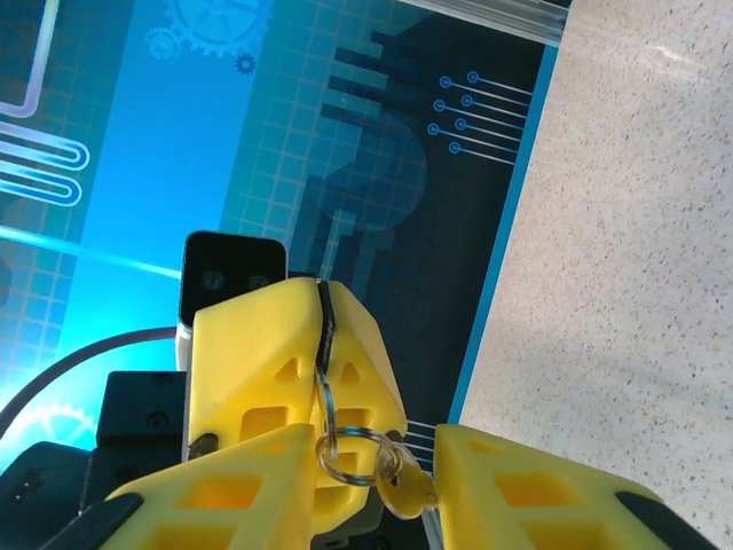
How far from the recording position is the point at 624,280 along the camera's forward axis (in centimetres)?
34.8

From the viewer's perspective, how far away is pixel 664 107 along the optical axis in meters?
0.352

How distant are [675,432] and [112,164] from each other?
28.57 inches

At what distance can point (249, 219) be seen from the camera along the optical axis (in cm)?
67.1

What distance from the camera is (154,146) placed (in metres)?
0.654

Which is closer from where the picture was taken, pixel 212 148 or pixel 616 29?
pixel 616 29

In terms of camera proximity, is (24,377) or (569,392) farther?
(24,377)

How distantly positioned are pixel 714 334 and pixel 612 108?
265mm

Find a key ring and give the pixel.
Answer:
[344, 454]

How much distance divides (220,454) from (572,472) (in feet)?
0.188

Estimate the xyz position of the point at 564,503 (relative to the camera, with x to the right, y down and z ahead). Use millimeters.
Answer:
(28, 32, 64)

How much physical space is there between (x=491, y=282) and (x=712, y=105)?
0.402 metres

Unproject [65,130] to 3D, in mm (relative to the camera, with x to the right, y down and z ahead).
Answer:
(-438, -217, 642)

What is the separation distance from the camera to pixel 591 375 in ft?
1.175

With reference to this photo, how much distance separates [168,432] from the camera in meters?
0.139

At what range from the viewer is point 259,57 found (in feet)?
2.160

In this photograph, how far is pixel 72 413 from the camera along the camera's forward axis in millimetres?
667

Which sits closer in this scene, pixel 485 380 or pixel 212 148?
pixel 485 380
